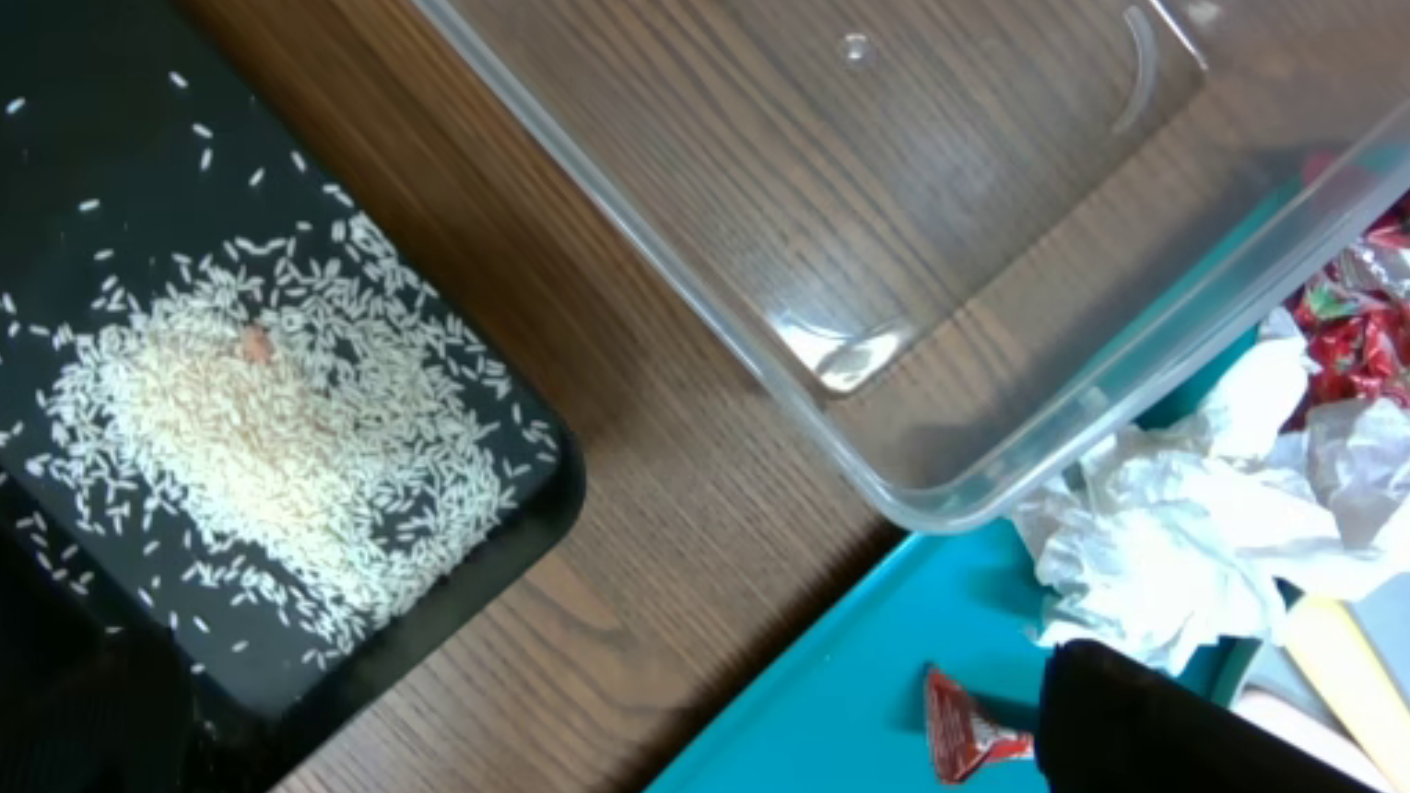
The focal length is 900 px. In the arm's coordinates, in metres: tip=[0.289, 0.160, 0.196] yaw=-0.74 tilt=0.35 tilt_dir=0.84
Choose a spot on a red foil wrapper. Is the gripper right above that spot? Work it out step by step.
Red foil wrapper: at (1397, 310)
Spot straight below the gripper: (613, 394)
Error right in the image ≈ 0.227 m
Error up in the image ≈ 0.033 m
Image right, in the arm's axes = (cos(yaw), sin(yaw)) = (cos(-0.74), sin(-0.74)) = (0.738, -0.674)
Image up, in the arm's axes = (-sin(yaw), cos(yaw)) = (0.674, 0.738)
Move = error right · image right + error up · image up = 0.227 · (0.738, -0.674) + 0.033 · (0.674, 0.738) = (0.190, -0.129) m
New position = tip + move = (0.289, 0.160) + (0.190, -0.129) = (0.479, 0.031) m
Length of the move = √(0.190² + (-0.129)²) = 0.230 m
Lined up (within 0.02 m)? 0.230 ≥ 0.02, so no
